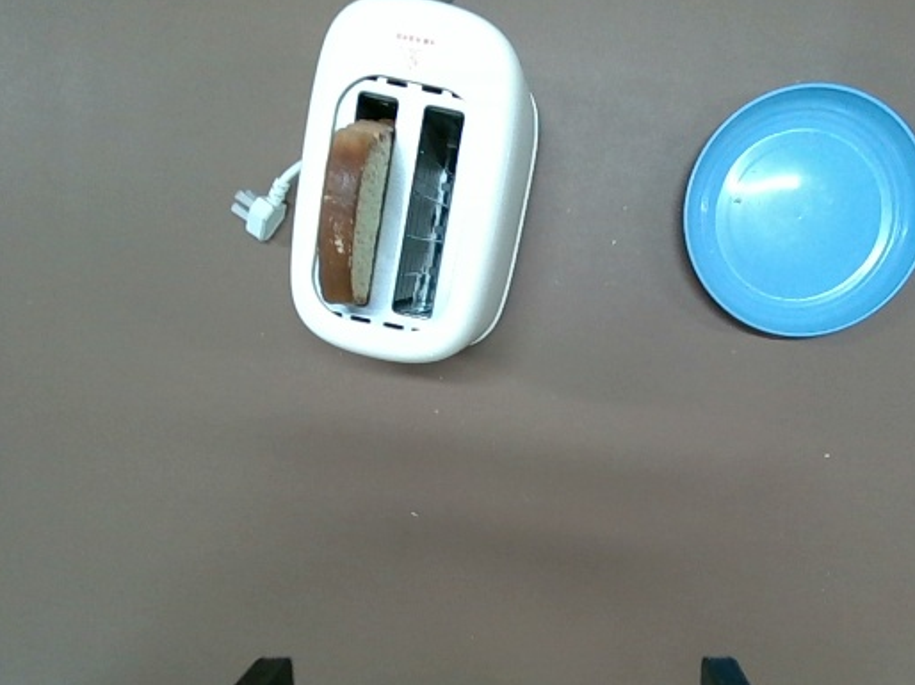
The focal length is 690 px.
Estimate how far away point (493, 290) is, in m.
0.50
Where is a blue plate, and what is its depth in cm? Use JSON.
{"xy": [809, 203], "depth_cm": 56.7}
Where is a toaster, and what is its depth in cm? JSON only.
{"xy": [417, 64], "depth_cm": 41.1}
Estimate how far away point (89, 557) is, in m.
0.66
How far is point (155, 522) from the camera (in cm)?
65.3
